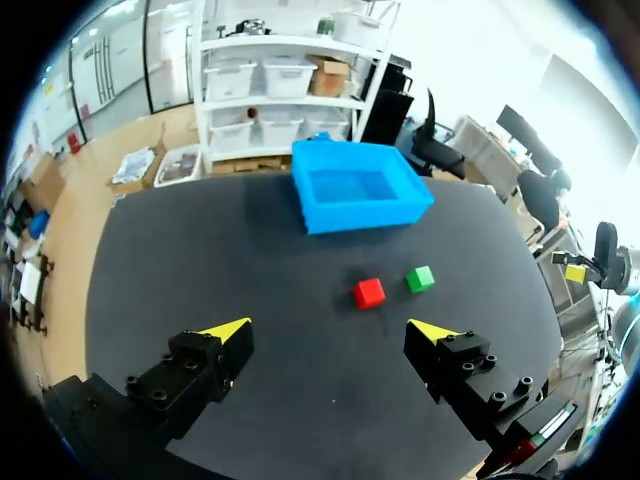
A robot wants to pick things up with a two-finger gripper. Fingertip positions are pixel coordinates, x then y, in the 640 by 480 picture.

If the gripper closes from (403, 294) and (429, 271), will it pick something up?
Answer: Yes

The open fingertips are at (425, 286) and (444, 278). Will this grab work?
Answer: No

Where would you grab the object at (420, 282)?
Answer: [[399, 280], [434, 284]]

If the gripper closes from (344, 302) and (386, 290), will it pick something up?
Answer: Yes

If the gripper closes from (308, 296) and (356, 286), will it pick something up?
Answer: No

